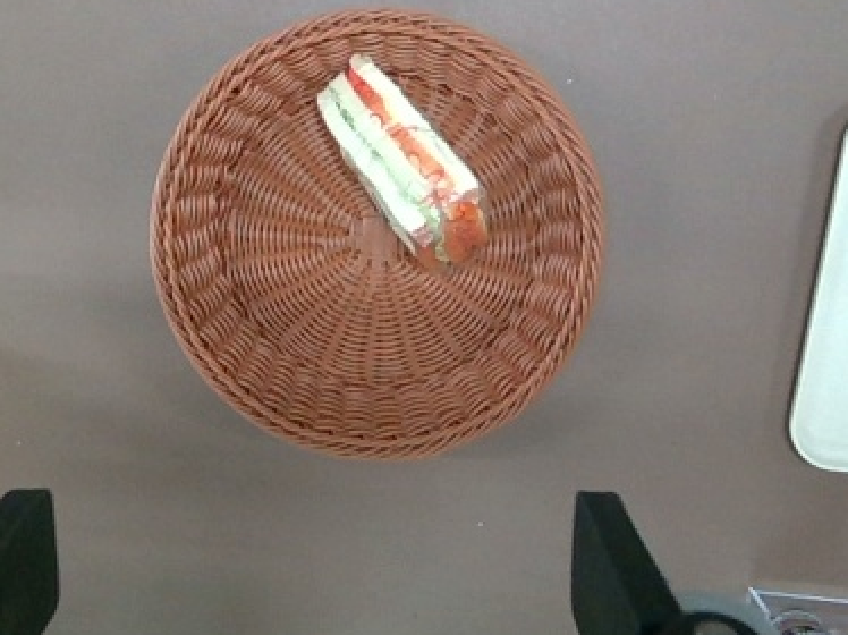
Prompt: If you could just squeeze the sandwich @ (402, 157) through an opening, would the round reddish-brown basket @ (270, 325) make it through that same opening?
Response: No

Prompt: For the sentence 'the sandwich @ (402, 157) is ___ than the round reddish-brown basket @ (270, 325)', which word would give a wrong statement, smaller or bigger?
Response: Bigger

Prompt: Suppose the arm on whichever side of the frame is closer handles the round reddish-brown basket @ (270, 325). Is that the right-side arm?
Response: No

